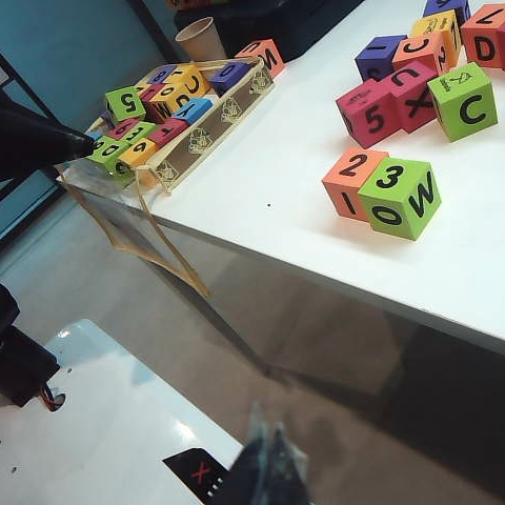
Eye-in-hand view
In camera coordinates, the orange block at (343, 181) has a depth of 46 centimeters.
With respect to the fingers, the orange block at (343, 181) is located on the right.
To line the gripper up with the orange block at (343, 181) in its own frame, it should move 3 centimeters right and 10 centimeters down.
